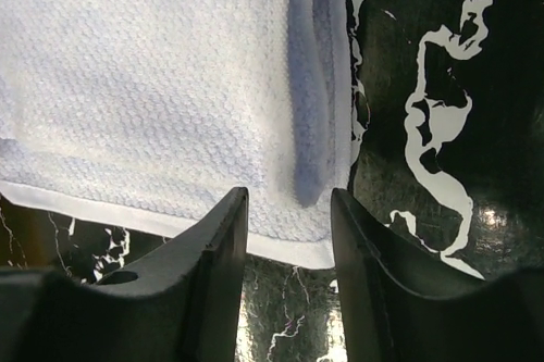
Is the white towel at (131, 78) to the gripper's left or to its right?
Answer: left
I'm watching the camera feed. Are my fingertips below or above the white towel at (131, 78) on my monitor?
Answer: below
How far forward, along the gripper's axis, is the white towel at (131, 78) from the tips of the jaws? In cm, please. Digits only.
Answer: 5.8
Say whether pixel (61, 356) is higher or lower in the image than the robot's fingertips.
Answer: lower
